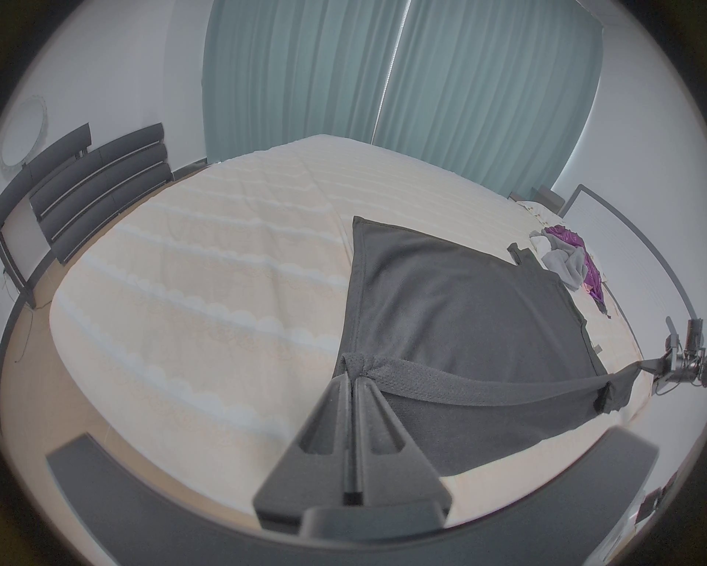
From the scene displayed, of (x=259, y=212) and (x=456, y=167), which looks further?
(x=456, y=167)

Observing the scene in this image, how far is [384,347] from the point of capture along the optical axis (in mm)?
159

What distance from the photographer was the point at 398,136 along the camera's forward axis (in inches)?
47.15

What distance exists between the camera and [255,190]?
33.3 cm

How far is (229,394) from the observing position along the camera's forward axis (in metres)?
0.116

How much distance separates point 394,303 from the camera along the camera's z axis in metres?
0.200

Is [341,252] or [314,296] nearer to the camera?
[314,296]

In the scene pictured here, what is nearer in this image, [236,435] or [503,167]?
[236,435]

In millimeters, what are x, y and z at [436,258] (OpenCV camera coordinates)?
(129, -38, 281)

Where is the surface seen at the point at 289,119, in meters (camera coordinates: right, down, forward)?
(-0.514, -1.320, 1.205)

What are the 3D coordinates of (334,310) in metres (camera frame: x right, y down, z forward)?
(-0.018, 0.028, 0.191)

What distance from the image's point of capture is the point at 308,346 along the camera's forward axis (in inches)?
6.29

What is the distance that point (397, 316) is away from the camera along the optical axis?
19.0cm

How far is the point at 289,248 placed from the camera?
237 millimetres

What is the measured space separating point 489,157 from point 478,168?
13.6 centimetres

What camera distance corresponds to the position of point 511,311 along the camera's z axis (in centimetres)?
23.5

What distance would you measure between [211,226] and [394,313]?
28.3cm

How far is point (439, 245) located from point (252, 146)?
192.2 centimetres

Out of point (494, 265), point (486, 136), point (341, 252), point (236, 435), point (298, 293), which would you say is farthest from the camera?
point (486, 136)

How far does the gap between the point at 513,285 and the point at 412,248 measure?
20.5cm

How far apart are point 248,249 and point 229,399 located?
0.172 metres

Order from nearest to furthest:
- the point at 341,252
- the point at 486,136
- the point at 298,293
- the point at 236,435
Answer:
1. the point at 236,435
2. the point at 298,293
3. the point at 341,252
4. the point at 486,136

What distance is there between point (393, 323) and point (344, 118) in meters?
1.618
